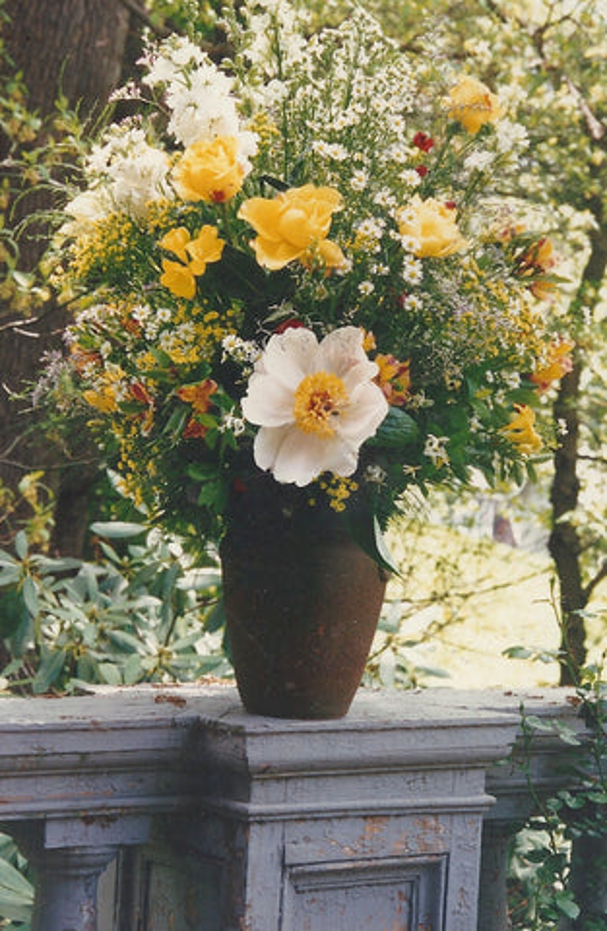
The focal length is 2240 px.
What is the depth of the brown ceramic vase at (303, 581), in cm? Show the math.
Edge pixels: (267, 474), (267, 717)
Real size ≈ 23.1 cm
Size in pixels = 717 - 474 = 243 px
Depth = focal length * real size / size in pixels = 2240 * 23.1 / 243 = 212.9 cm
